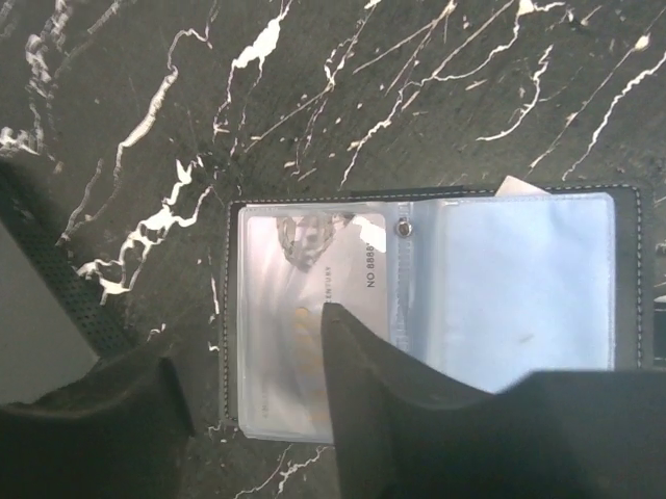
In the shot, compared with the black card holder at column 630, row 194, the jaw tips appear lower.
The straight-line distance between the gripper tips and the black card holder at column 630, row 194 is 5 inches.
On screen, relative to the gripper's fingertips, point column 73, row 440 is lower.
